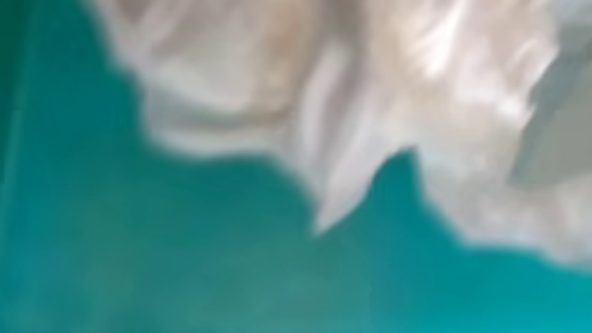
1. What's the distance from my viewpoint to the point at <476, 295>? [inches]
That's 6.7 in.
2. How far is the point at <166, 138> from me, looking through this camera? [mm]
The depth is 130 mm.
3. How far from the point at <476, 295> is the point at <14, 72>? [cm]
~11.2 cm
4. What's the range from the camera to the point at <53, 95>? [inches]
The camera is 6.2 in from the point at <53, 95>.
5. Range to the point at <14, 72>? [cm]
It's roughly 15.6 cm from the lens.
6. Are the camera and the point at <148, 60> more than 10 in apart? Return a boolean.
False
